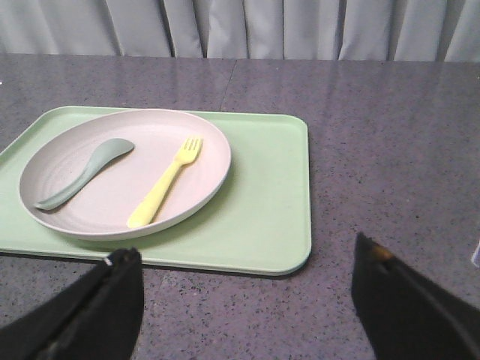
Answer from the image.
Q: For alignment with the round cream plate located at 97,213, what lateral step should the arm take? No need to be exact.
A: Left: 15cm.
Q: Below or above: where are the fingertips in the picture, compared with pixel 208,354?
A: Above.
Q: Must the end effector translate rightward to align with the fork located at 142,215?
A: No.
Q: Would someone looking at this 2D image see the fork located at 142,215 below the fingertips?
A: No.
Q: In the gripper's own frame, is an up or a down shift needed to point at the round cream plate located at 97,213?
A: Down.
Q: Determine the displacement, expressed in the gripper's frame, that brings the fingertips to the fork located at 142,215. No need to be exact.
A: Left: 10cm, down: 10cm, forward: 23cm.
